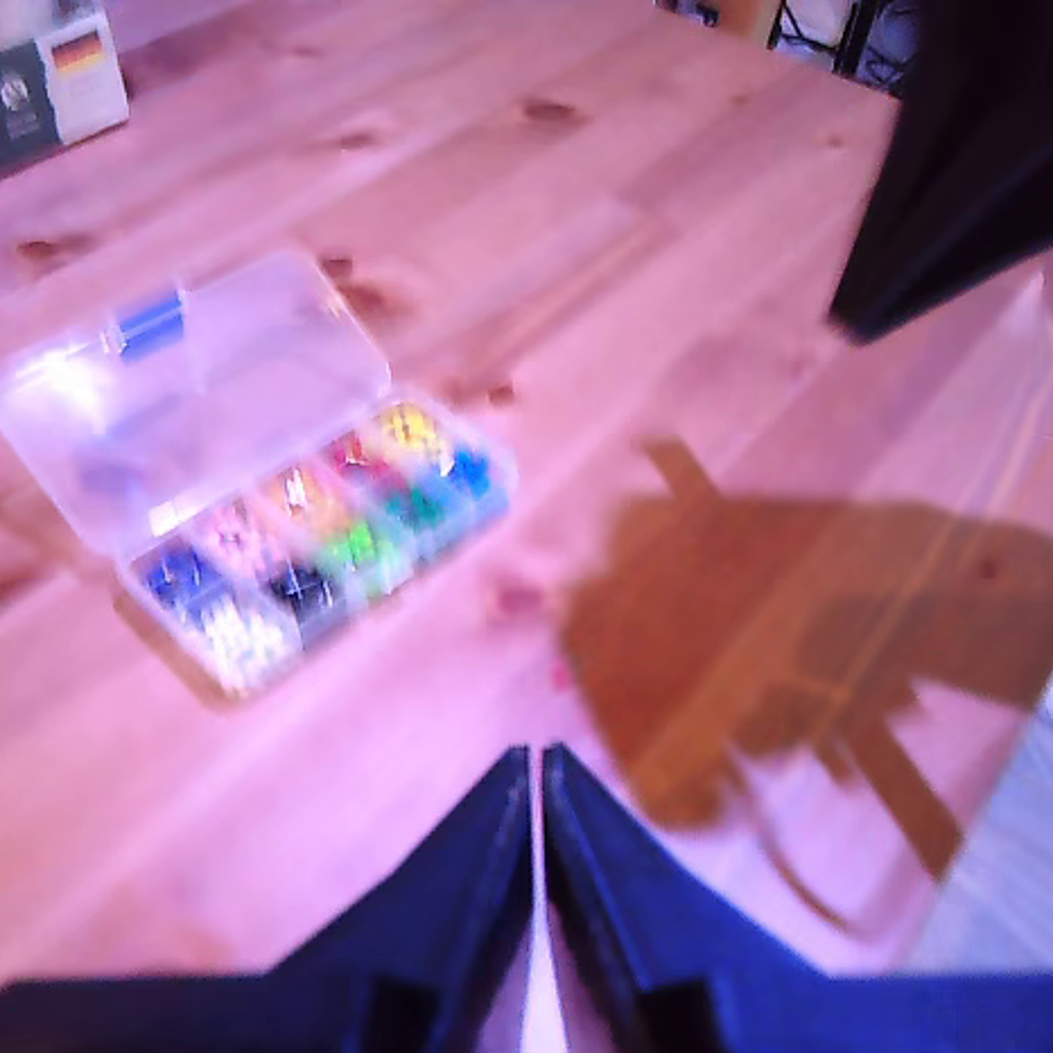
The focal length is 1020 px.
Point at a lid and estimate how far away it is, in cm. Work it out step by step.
Position in the image: (141, 416)
Edges: (37, 476), (342, 298)
Size in the image = sqrt((342 - 37)^2 + (476 - 298)^2) = 353 px
True size ≈ 12.7 cm
Distance = focal length * true size / size in the image = 1020 * 12.7 / 353 = 36.7 cm
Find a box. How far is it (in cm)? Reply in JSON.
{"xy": [227, 441], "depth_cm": 37.8}
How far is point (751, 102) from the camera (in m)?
0.572
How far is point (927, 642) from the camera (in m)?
0.341
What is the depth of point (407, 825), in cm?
28.8
